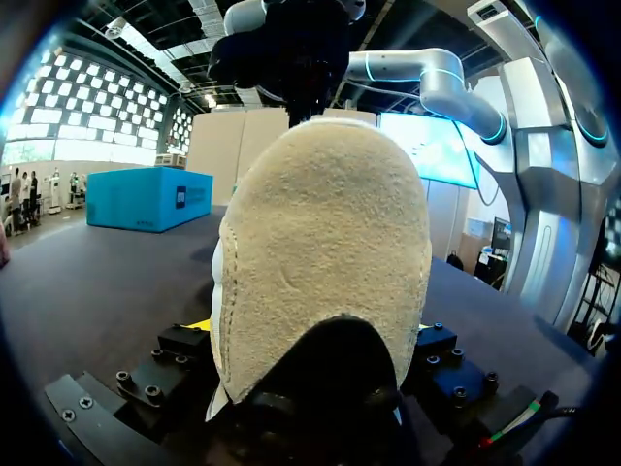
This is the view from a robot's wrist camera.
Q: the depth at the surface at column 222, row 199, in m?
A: 2.371
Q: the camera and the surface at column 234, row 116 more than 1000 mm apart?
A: Yes
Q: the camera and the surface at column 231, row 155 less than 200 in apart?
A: Yes
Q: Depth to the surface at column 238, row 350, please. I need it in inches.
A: 2.3
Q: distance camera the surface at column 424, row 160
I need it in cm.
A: 161.4
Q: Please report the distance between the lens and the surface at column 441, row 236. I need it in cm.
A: 226.7
